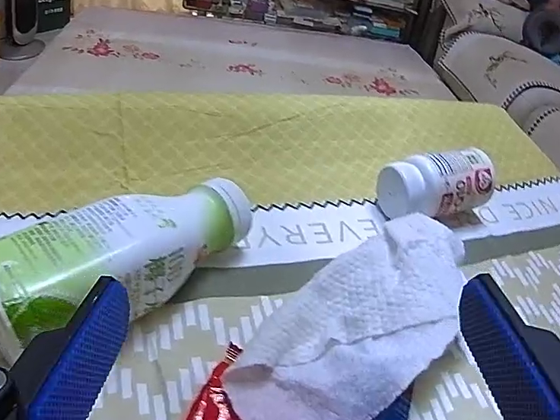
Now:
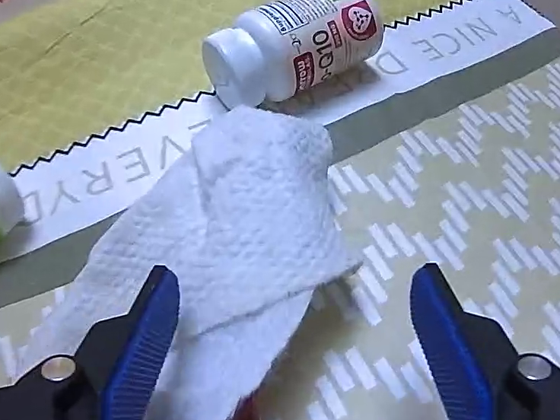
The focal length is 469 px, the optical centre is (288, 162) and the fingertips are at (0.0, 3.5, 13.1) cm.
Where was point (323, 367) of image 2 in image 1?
[441, 379]
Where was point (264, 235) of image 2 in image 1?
[439, 284]
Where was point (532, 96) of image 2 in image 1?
out of view
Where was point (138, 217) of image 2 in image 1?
[352, 260]
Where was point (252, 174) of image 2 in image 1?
[432, 251]
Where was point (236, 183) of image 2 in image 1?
[422, 253]
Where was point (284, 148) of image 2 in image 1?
[446, 243]
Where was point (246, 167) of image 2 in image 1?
[428, 246]
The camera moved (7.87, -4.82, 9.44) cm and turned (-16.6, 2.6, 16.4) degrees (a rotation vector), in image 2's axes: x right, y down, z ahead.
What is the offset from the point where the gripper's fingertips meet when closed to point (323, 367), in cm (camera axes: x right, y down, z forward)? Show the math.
In image 1: (441, 379)
Lens distortion: too large to triangulate
Depth ≈ 15.1 cm
Right of the camera ≈ 1.2 cm
Down from the camera ≈ 7.1 cm
Offset = (right, down, depth) - fingertips = (1.2, 7.1, 15.1) - (0.0, 3.5, 13.1) = (1.2, 3.6, 2.0) cm
Is that point where the fingertips would close? no
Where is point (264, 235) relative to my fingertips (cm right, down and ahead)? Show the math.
In image 1: (439, 284)
Lens distortion: too large to triangulate
Depth ≈ 13.7 cm
Right of the camera = (x - centre x) * depth / focal length = (264 - 288) * 13.7 / 469 = -0.7 cm
Down from the camera = (y - centre y) * depth / focal length = (235 - 162) * 13.7 / 469 = 2.1 cm
Offset = (right, down, depth) - fingertips = (-0.7, 2.1, 13.7) - (0.0, 3.5, 13.1) = (-0.7, -1.4, 0.6) cm
Is that point where the fingertips would close? maybe
